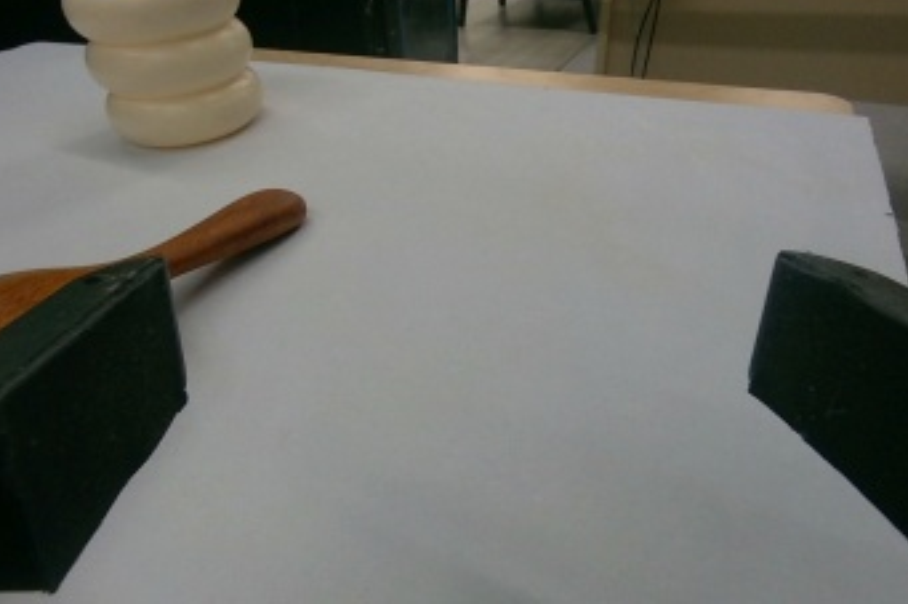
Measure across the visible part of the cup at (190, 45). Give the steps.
Physical span ~ 10.0 cm
Endpoints: (88, 70), (249, 32)
Span in the image = sqrt((249 - 88)**2 + (70 - 32)**2) = 165 px
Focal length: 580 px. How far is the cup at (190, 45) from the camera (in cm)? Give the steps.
Depth = focal length * physical span / span in the image = 580 * 10.0 / 165 = 35.2 cm
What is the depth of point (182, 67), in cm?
34.7
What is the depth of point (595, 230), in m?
0.260
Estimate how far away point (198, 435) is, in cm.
18.3
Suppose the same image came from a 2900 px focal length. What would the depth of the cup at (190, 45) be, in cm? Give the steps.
Depth = focal length * physical span / span in the image = 2900 * 10.0 / 165 = 175.8 cm
